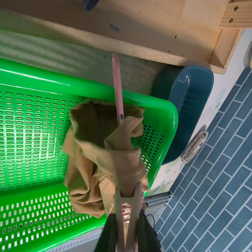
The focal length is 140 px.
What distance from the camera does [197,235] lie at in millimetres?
653

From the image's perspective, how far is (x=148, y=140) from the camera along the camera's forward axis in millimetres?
323

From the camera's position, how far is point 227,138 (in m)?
0.64

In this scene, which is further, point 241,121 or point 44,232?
point 241,121

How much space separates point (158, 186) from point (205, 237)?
32.3 centimetres

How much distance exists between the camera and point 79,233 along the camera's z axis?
264 millimetres

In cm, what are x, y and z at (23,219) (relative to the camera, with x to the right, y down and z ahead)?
(-17.8, 15.2, 23.8)

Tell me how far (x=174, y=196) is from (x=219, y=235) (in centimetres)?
23.9

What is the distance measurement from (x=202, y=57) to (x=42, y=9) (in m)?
0.37

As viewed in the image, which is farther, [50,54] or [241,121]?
[241,121]

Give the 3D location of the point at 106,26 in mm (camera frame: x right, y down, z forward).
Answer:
(-29, -142, 225)

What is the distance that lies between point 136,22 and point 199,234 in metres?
0.84

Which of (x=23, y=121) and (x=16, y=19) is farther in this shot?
(x=23, y=121)

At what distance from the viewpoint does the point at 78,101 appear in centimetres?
24.6

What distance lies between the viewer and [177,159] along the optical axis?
61.6 cm

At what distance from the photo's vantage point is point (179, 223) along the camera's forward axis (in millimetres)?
721

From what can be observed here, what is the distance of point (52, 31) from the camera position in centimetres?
16.1
